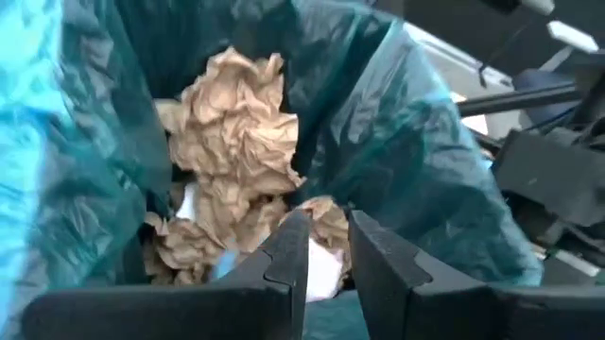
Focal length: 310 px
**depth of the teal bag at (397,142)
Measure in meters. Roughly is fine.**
Looks like 0.18 m.

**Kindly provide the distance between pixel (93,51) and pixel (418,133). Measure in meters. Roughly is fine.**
About 0.17 m.

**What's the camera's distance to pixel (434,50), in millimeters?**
Maybe 2264 mm.

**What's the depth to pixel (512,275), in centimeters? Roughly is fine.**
Roughly 14 cm from the viewpoint.

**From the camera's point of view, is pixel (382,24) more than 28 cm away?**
no

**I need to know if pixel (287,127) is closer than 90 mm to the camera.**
no

